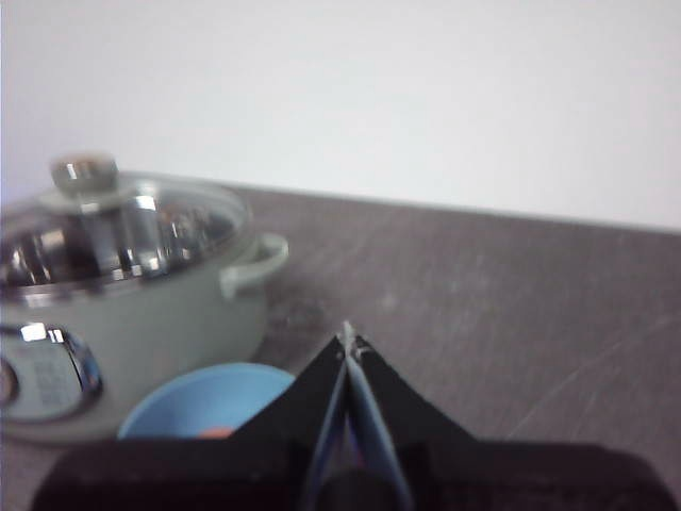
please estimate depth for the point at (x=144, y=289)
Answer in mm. Close to 311 millimeters.
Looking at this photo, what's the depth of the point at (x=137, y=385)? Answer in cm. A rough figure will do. About 33 centimeters from the camera.
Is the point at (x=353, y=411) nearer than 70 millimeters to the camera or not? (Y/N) N
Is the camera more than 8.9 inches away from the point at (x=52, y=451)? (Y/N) Y
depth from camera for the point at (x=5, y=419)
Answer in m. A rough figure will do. 0.31 meters, roughly.
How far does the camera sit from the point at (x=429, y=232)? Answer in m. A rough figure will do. It's 0.73 meters away.
